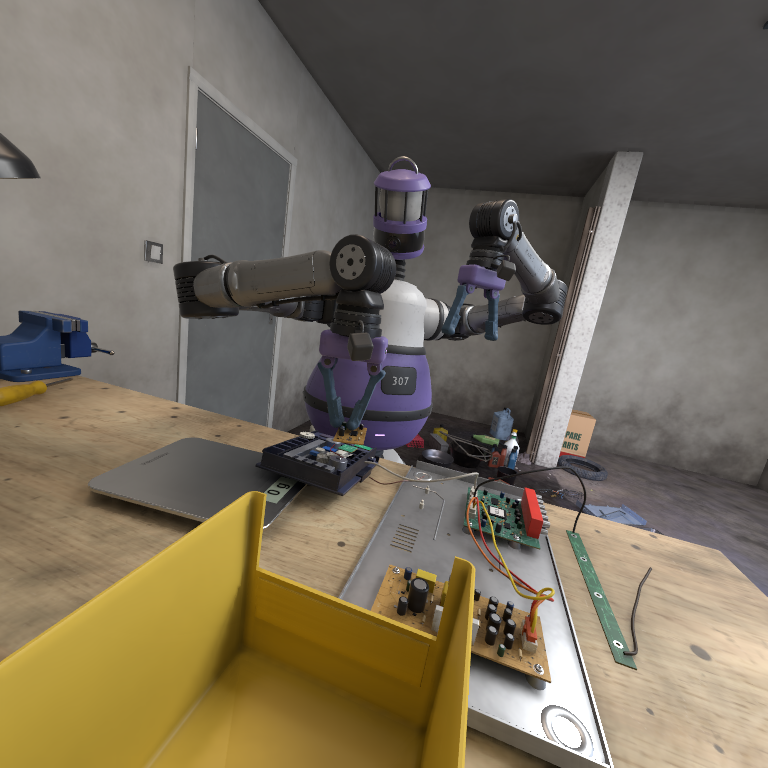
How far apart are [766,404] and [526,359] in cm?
226.7

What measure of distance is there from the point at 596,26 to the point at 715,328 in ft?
10.32

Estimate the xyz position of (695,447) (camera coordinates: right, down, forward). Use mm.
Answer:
(3278, 668, 3687)

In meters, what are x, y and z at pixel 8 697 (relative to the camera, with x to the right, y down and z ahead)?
(-0.125, 0.104, 0.117)

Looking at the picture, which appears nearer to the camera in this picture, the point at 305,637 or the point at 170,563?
the point at 170,563

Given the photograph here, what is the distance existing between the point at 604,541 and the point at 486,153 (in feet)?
11.26

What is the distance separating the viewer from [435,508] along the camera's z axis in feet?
1.57

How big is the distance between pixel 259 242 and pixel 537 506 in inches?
89.20

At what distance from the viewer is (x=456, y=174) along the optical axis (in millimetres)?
3566

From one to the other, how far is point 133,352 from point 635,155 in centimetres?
356.3

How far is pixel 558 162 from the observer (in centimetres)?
298.9

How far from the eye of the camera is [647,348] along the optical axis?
12.046 ft

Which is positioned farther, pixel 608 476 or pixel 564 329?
pixel 608 476

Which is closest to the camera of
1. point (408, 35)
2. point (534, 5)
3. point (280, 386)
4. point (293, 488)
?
point (293, 488)

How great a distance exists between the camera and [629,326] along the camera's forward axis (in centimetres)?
368.7

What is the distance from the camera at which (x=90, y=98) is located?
1.22 meters

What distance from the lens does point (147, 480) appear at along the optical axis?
0.41 metres

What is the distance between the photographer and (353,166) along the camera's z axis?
10.519ft

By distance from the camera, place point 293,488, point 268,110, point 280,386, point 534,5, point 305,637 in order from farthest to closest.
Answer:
point 280,386 → point 268,110 → point 534,5 → point 293,488 → point 305,637

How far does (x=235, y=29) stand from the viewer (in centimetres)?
171.7

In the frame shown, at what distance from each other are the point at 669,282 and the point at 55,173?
4633 mm

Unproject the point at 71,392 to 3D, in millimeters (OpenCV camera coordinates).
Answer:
(-622, 17, 697)

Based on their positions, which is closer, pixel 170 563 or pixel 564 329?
pixel 170 563
